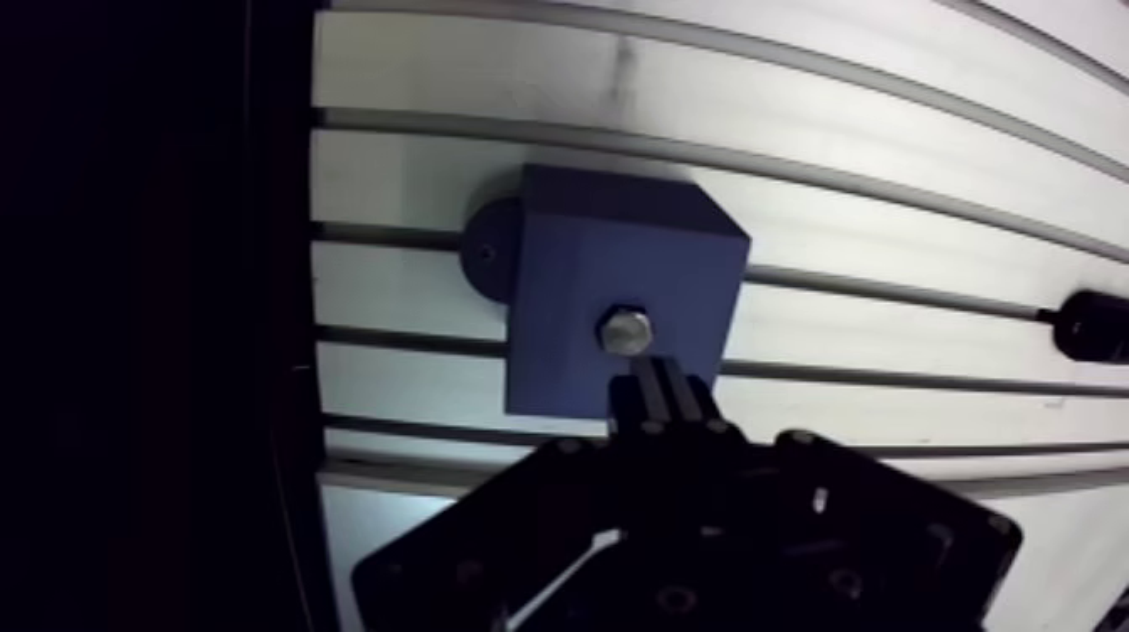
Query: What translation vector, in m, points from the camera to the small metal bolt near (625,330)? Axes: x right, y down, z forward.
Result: [0.028, 0.003, 0.212]
